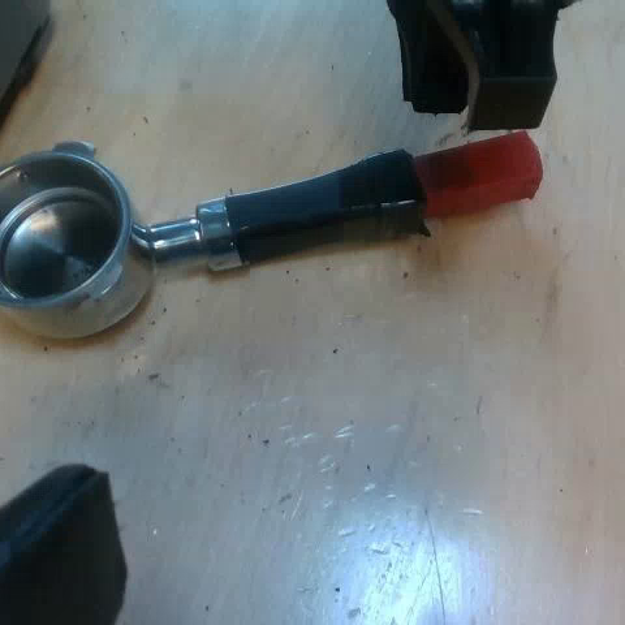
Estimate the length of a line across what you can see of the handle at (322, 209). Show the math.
Actual size ≈ 7.0 cm
Edges: (230, 228), (422, 190)
Size in the image = √((422 - 230)² + (228 - 190)²) = 196 px
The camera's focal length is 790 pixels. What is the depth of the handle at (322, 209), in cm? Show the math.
Distance from the camera = focal length · actual size / size in the image = 790 · 7.0 / 196 = 28.2 cm
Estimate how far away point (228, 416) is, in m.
0.278
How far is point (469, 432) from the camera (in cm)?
27.8
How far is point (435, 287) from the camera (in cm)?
30.0
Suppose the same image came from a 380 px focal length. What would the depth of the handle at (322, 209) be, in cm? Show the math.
Distance from the camera = focal length · actual size / size in the image = 380 · 7.0 / 196 = 13.6 cm
